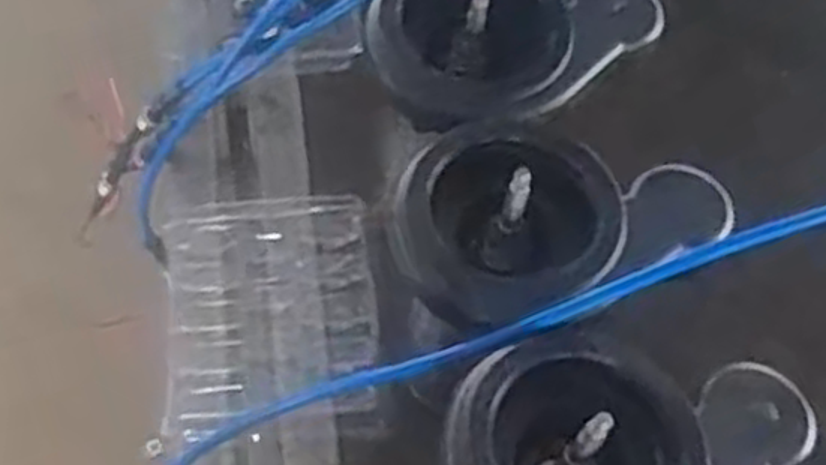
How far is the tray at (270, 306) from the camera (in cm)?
68.2
